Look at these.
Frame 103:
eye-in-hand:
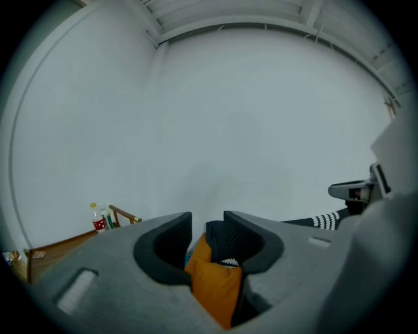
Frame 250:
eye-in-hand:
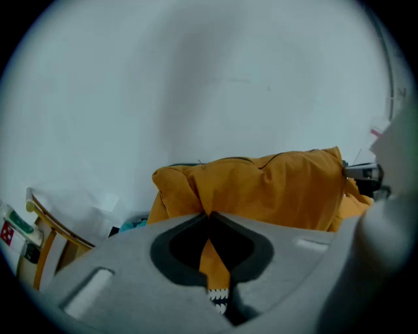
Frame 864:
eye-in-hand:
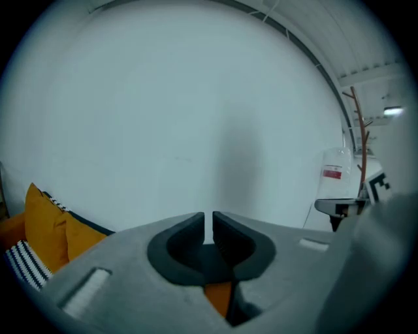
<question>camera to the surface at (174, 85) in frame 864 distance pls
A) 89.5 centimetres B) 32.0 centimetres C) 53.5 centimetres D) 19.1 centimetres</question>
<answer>B</answer>
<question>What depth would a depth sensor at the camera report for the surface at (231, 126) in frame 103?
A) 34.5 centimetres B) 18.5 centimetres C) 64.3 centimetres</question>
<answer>C</answer>
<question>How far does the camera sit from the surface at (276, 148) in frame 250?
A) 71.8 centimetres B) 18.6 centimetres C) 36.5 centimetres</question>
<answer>C</answer>
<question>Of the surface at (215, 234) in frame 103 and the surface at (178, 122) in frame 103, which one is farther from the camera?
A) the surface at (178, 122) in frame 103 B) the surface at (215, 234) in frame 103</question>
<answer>A</answer>
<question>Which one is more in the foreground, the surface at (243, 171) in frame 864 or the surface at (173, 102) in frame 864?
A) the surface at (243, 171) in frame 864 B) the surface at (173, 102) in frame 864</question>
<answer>B</answer>
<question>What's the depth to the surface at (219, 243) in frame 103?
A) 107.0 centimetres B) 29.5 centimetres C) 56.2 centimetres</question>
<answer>C</answer>
